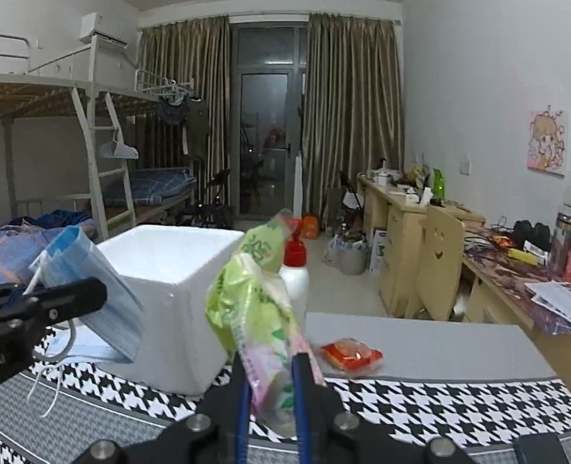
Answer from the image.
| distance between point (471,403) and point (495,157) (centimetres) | 175.5 |
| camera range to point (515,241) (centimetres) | 105.8 |
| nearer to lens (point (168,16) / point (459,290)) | point (459,290) |
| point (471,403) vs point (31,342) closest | point (31,342) |
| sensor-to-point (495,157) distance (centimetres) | 157.1 |
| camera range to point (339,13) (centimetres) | 320.0 |
